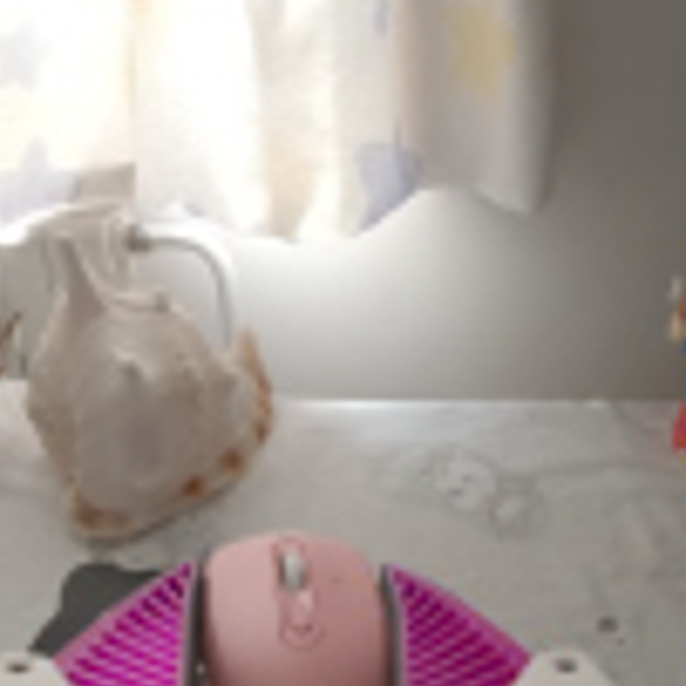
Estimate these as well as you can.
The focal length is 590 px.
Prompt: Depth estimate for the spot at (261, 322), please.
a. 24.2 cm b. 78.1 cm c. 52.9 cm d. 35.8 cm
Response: b

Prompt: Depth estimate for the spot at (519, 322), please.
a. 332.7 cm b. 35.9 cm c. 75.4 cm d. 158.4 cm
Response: c

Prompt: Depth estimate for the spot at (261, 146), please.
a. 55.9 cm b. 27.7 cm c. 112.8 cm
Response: a

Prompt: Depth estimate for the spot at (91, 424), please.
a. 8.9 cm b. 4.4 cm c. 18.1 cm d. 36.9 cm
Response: d

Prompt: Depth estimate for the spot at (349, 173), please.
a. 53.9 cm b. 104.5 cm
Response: a

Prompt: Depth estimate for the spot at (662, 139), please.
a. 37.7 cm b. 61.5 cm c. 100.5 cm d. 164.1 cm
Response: b

